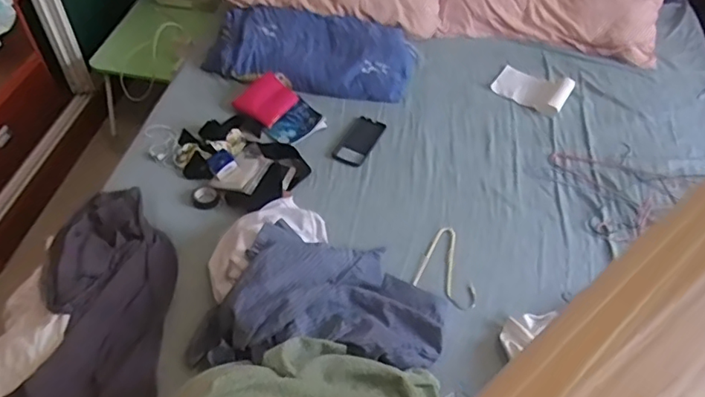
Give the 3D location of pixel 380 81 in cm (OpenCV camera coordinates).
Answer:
(7.5, -31.5, 150.0)

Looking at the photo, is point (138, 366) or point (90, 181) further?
point (90, 181)

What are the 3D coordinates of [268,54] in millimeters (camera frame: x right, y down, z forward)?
(-232, -395, 1530)

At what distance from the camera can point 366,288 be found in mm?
1024

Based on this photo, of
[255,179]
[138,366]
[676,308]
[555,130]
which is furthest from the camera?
[555,130]

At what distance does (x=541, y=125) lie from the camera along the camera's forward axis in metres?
1.45

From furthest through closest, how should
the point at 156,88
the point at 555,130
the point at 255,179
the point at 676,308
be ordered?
the point at 156,88, the point at 555,130, the point at 255,179, the point at 676,308

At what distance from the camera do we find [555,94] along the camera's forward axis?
151.2cm

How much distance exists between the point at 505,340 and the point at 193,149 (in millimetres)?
815

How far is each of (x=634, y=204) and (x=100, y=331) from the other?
3.799 feet

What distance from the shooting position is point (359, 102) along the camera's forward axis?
4.857 feet

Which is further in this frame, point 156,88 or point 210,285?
point 156,88

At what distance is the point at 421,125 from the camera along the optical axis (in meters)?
1.43

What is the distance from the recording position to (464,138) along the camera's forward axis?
4.584ft

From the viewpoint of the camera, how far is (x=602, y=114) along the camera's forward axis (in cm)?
150.0

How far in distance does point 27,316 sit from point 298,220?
1.765ft

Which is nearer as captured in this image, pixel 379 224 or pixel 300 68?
pixel 379 224

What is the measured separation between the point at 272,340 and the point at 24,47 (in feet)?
4.79

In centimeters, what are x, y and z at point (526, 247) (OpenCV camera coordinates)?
(37.2, 10.6, 119.0)

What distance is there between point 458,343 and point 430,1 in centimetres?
111.4

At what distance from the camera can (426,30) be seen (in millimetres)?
1703

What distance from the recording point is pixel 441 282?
3.732 feet

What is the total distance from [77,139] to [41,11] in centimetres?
41.2
